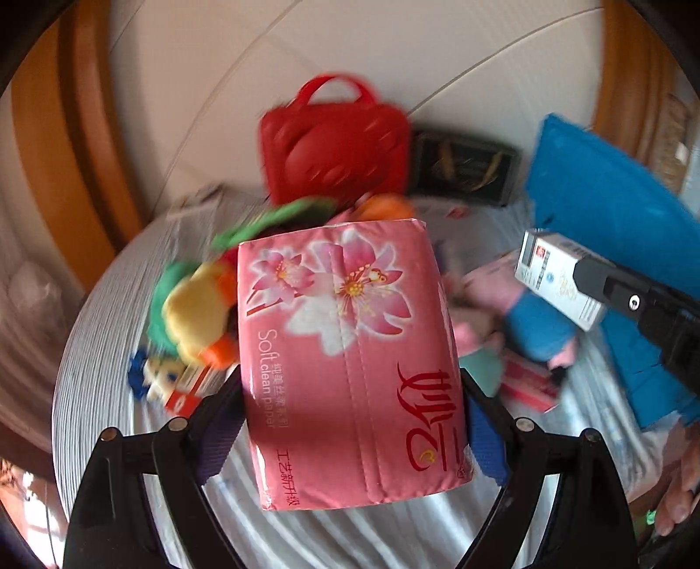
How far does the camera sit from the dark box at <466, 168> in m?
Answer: 0.538 metres
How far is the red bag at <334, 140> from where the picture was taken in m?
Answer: 0.407 metres
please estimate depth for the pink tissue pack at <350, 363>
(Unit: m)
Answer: 0.088 metres
